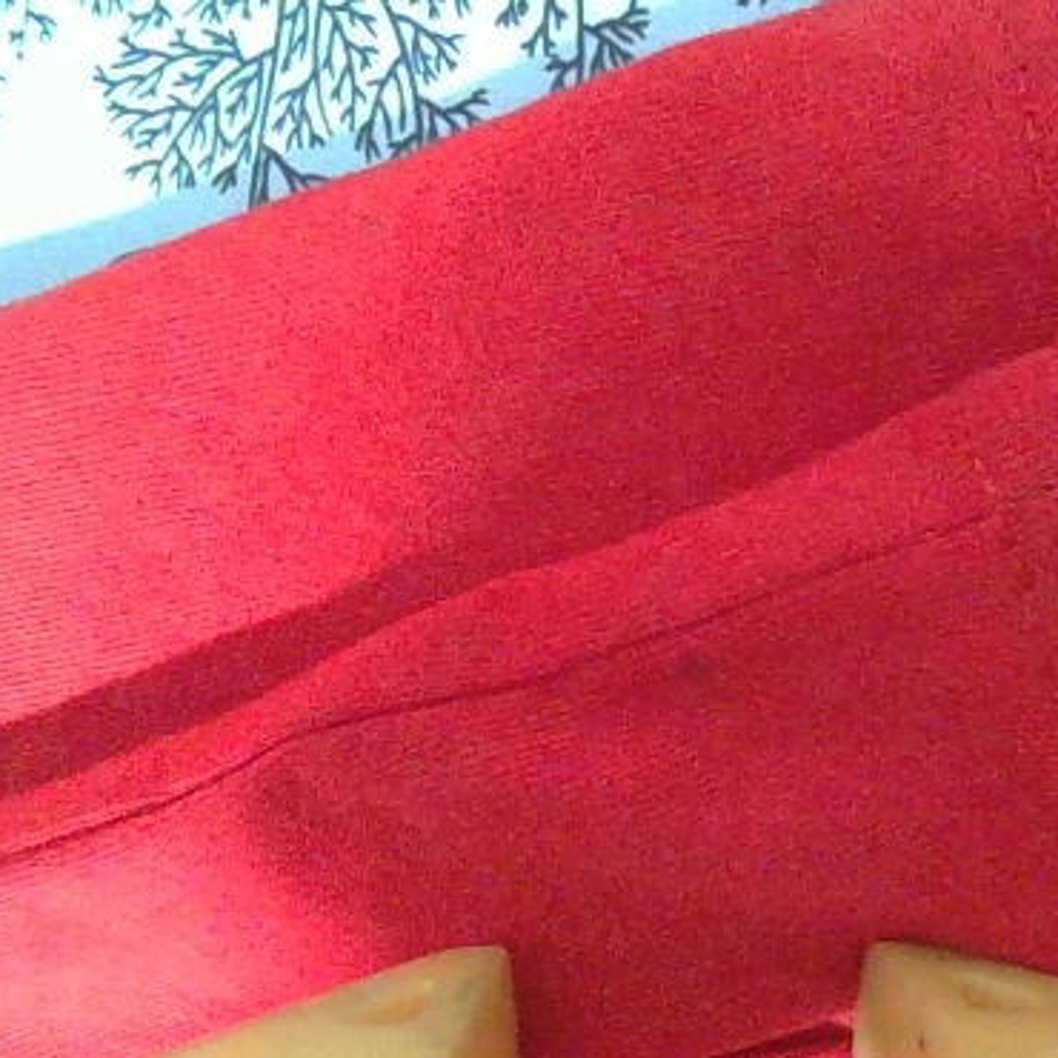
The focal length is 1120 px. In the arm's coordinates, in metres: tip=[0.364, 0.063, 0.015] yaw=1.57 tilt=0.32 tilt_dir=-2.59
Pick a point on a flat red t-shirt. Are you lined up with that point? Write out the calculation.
Flat red t-shirt: pixel (704, 544)
Where the gripper would land: (697, 996)
Error right in the image ~ 0.001 m
Error up in the image ~ 0.038 m
Image right, in the arm's axes = (cos(yaw), sin(yaw)) = (cos(1.57), sin(1.57)) = (0.001, 1.000)
Image up, in the arm's axes = (-sin(yaw), cos(yaw)) = (-1.000, 0.001)
Move = error right * image right + error up * image up = 0.001 * (0.001, 1.000) + 0.038 * (-1.000, 0.001) = (-0.038, 0.001) m
Target = tip + move = (0.364, 0.063) + (-0.038, 0.001) = (0.326, 0.064) m
Distance to move = sqrt((-0.038)**2 + 0.001**2) = 0.038 m
Lined up (within 0.02 m)? 0.038 >= 0.02, so no
